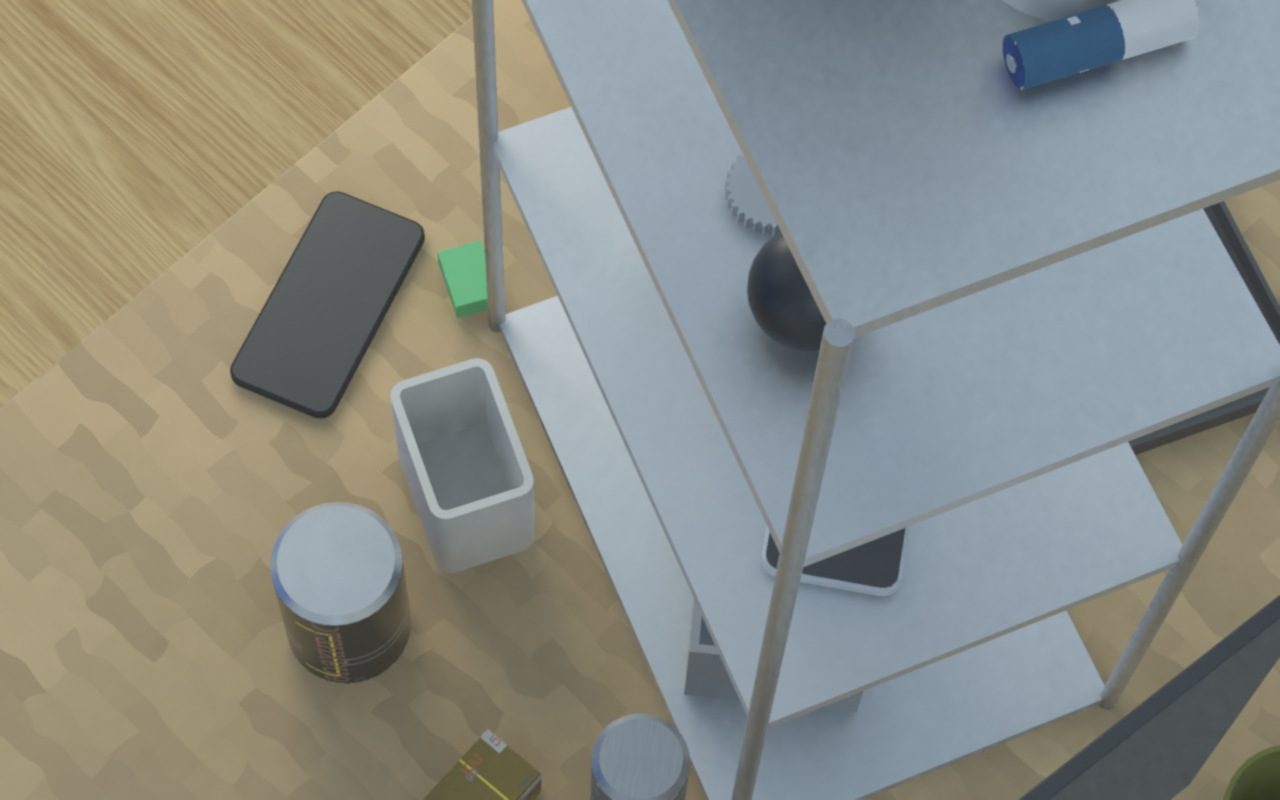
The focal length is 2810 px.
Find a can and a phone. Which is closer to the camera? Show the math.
Can: at (342, 592), depth ≈ 156.5 cm
Phone: at (327, 304), depth ≈ 175.2 cm
Compare the depths: 156.5 < 175.2
Answer: can
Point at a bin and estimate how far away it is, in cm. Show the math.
Location: (464, 465)
Edge pixels: (432, 371), (497, 558)
Size in pixels = √((497 − 432)² + (558 − 371)²) = 198 px
Physical size ≈ 12.2 cm
Distance = focal length × physical size / size in pixels = 2810 × 12.2 / 198 = 173.1 cm
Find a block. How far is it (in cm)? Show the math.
Location: (465, 277)
Edge pixels: (458, 246), (476, 312)
Size in pixels = √((476 − 458)² + (312 − 246)²) = 68 px
Physical size ≈ 4.5 cm
Distance = focal length × physical size / size in pixels = 2810 × 4.5 / 68 = 186.0 cm
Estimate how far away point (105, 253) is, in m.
2.729
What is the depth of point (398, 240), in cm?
177.2
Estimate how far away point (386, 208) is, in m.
1.790
